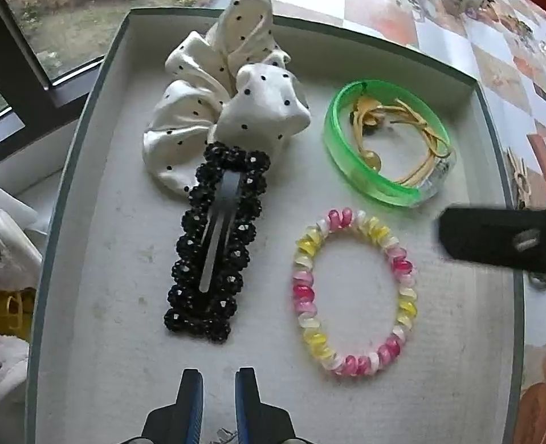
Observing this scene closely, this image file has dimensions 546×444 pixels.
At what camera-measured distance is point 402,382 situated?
0.483 ft

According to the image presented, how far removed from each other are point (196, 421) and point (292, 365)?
0.065 metres

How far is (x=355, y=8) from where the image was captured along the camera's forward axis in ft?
0.798

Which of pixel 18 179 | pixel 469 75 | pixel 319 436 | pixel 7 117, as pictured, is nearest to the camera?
pixel 319 436

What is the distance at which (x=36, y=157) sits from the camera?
0.661 meters

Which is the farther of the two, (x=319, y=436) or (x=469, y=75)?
(x=469, y=75)

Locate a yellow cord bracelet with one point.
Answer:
(405,139)

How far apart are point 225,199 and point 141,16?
11.8 cm

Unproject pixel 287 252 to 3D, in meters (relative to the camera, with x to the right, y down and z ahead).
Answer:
(0.007, 0.013, 0.158)

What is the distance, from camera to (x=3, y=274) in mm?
455

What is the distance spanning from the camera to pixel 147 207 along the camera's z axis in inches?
6.13

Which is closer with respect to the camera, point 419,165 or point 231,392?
point 231,392

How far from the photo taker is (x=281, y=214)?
0.537 ft

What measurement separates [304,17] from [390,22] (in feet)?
0.255

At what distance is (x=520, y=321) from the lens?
0.451ft

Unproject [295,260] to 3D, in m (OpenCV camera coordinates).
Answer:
(0.010, 0.016, 0.151)

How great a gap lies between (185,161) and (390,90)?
126 millimetres

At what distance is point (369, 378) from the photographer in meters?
0.145
